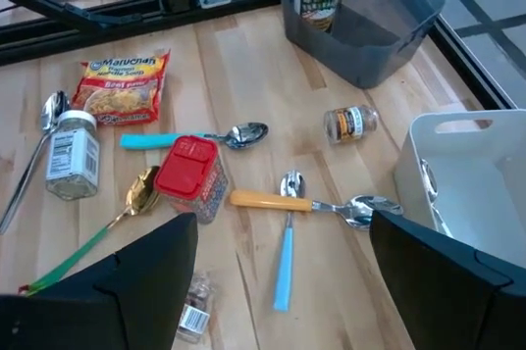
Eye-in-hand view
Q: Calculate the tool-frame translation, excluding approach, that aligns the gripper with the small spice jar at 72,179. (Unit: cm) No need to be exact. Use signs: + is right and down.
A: -23, 8
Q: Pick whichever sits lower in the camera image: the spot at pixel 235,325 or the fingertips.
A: the spot at pixel 235,325
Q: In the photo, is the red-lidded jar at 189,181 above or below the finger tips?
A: above
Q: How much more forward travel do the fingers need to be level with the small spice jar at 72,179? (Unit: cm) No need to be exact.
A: 24
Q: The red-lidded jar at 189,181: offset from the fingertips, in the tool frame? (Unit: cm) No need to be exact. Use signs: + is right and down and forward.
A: -8, 6, 19
